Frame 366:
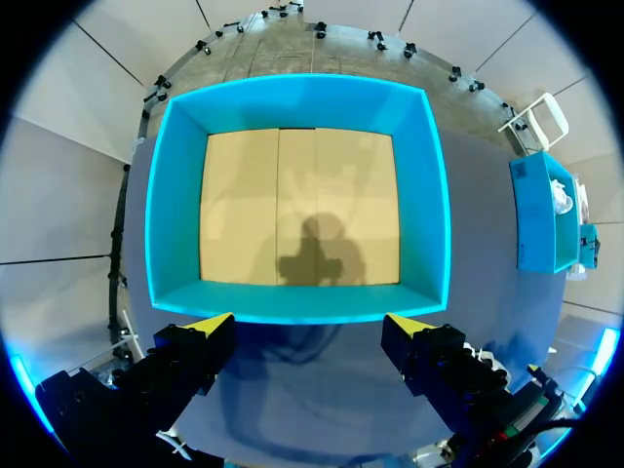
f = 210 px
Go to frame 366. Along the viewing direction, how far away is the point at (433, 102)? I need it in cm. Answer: about 111 centimetres
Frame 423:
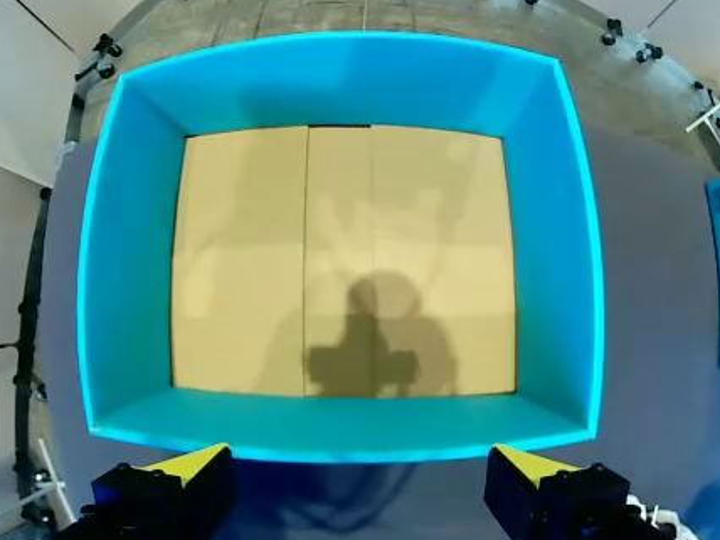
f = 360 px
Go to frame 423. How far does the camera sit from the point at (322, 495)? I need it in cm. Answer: about 31 centimetres
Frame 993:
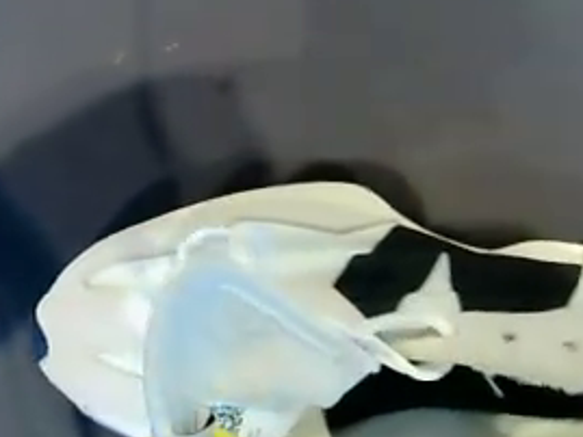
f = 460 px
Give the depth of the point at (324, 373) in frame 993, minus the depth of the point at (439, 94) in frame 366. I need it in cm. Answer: -98 centimetres
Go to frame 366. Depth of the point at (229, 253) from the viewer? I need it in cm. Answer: about 33 centimetres
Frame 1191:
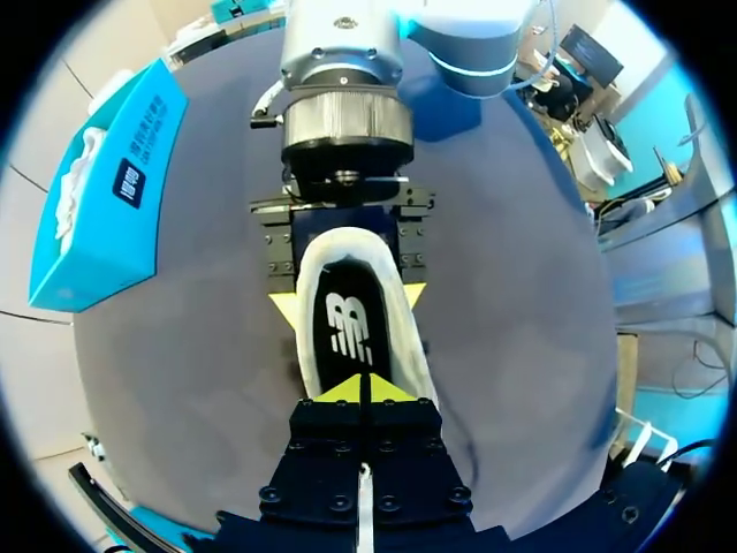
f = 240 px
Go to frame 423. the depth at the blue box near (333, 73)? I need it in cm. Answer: about 27 centimetres
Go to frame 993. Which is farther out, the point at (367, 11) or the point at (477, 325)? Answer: the point at (367, 11)
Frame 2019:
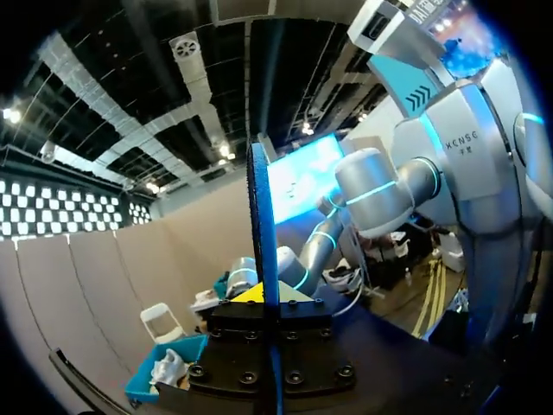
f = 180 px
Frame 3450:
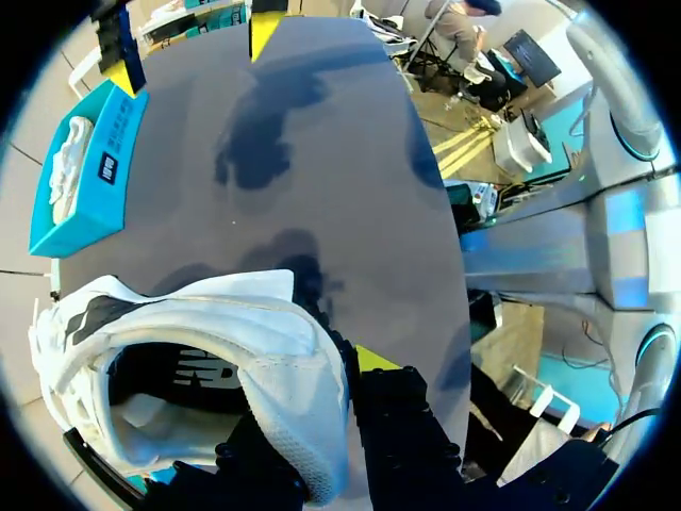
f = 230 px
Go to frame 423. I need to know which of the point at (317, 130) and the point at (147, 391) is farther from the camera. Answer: the point at (317, 130)
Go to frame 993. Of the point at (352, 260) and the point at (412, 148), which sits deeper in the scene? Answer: the point at (412, 148)
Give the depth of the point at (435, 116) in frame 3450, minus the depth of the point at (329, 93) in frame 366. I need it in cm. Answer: 113 centimetres
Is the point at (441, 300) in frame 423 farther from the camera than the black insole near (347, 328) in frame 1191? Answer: yes
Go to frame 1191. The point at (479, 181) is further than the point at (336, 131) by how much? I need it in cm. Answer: about 17 centimetres
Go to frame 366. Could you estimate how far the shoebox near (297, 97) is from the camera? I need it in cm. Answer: about 25 centimetres
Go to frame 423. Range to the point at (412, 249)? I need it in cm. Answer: about 34 centimetres
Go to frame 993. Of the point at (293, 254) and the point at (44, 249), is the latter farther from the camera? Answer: yes
